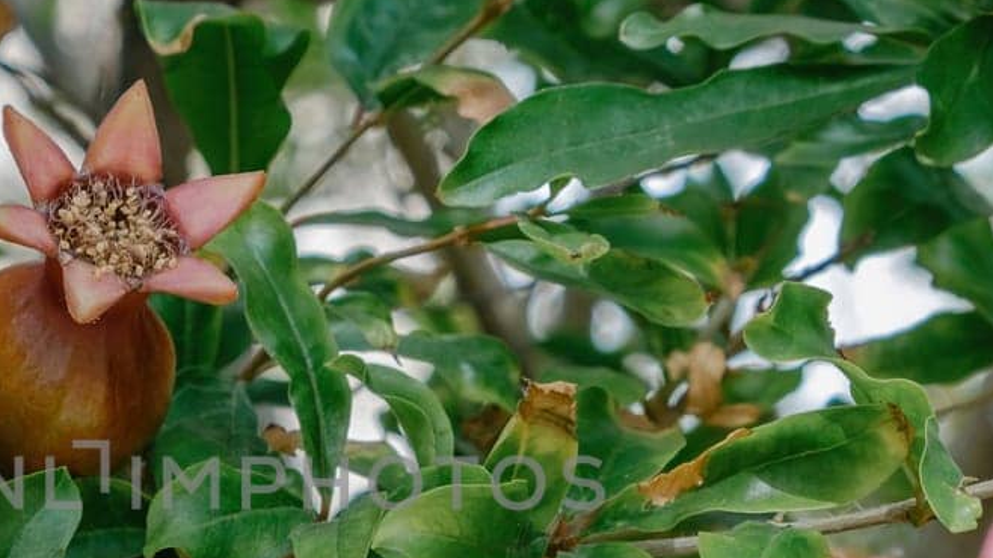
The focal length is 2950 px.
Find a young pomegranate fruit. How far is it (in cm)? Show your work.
Pixel: (83, 294)
Opposite edges: (21, 459), (147, 92)
Span in pixels = √((147 - 21)² + (459 - 92)²) = 388 px
Physical span ≈ 5.2 cm
Depth = focal length · physical span / span in pixels = 2950 · 5.2 / 388 = 39.5 cm
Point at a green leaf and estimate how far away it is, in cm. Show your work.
Pixel: (651, 128)
Opposite edges: (448, 172), (907, 76)
Span in pixels = √((907 - 448)² + (172 - 76)²) = 469 px
Physical span ≈ 6.9 cm
Depth = focal length · physical span / span in pixels = 2950 · 6.9 / 469 = 43.4 cm
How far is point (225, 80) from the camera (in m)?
0.454
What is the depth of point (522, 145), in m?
0.427
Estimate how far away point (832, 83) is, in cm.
44.9
